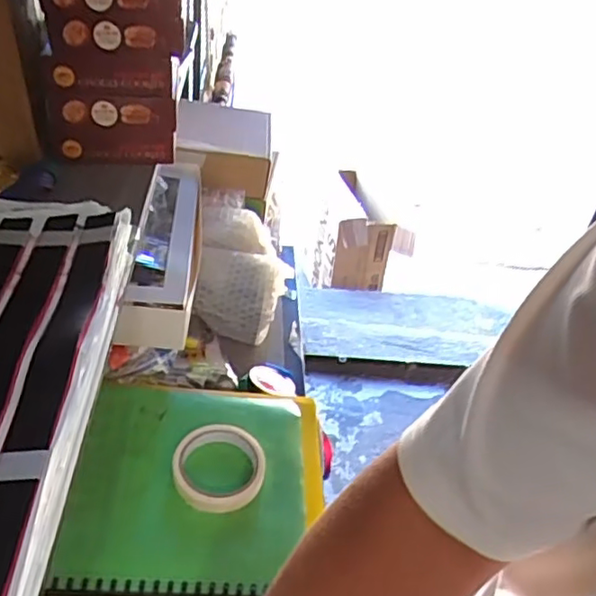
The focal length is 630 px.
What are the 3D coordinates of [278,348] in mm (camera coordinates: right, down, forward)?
(-28, 74, 912)

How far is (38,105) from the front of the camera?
631 millimetres

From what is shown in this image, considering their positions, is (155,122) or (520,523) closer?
(520,523)

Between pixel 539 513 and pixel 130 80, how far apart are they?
53.6cm

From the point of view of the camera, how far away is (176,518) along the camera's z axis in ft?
2.060

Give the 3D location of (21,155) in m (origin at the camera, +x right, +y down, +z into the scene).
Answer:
(-0.283, -0.146, 0.640)

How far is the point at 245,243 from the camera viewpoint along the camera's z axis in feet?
2.932

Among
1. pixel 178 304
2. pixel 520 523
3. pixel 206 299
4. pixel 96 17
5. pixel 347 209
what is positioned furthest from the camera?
pixel 347 209

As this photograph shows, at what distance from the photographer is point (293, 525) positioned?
63.9cm

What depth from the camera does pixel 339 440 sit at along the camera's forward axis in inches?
70.23

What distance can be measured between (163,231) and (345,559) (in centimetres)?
54.8

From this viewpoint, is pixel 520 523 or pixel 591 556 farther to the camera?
pixel 591 556

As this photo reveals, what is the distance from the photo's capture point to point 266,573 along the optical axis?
58.9 cm

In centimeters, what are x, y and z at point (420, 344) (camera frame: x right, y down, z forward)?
(41.2, 15.6, 211.8)

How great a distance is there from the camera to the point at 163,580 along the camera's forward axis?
56.9 cm

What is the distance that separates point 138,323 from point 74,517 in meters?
0.210

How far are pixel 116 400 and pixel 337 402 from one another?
1222 millimetres

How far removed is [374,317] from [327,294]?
247 mm

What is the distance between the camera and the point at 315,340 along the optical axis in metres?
2.035

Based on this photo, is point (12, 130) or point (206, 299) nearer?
point (12, 130)

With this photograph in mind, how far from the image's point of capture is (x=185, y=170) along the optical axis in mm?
898

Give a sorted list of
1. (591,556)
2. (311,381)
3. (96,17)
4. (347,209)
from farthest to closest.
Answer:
1. (347,209)
2. (311,381)
3. (96,17)
4. (591,556)
